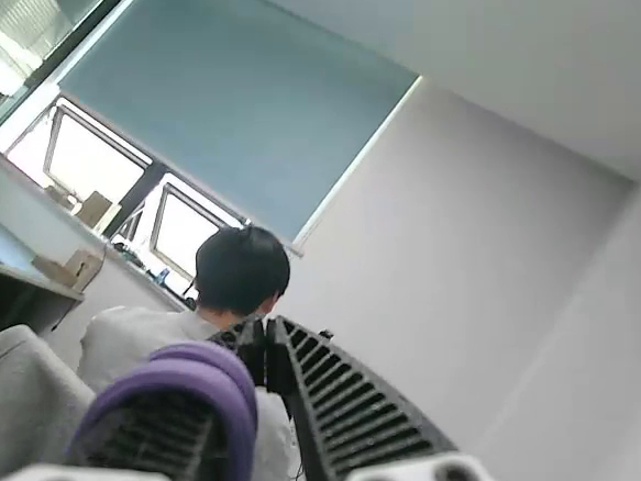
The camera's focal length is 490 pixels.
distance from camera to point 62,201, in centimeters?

263

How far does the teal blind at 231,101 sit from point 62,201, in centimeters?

105

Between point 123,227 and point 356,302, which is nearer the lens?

point 356,302

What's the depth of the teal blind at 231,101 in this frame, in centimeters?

264

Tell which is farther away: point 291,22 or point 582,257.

point 291,22

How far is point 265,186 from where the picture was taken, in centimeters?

245

